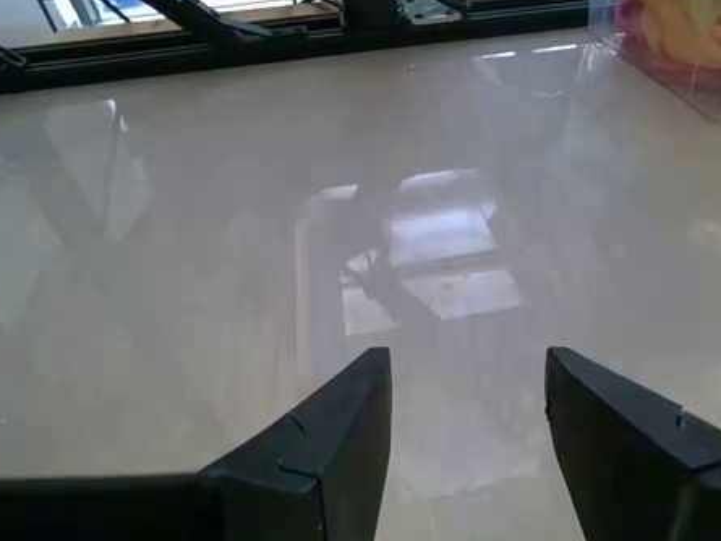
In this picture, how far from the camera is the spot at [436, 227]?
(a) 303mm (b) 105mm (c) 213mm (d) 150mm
a
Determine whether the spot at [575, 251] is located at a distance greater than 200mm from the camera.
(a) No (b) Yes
b
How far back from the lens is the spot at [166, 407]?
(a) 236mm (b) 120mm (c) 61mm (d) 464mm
a
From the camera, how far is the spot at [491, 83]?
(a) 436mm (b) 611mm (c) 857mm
a
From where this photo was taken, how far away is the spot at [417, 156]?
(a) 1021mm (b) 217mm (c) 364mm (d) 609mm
c
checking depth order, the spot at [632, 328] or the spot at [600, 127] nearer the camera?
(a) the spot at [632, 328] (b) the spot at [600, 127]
a
